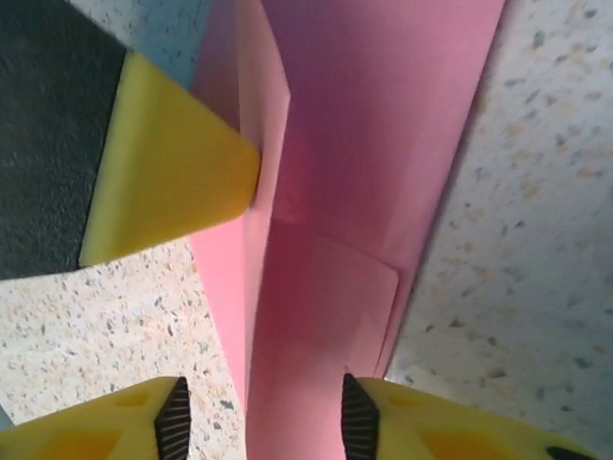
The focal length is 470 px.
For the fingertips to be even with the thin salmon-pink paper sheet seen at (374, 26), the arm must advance 5.8 cm.
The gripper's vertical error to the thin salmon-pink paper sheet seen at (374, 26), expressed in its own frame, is 6.6 cm up.
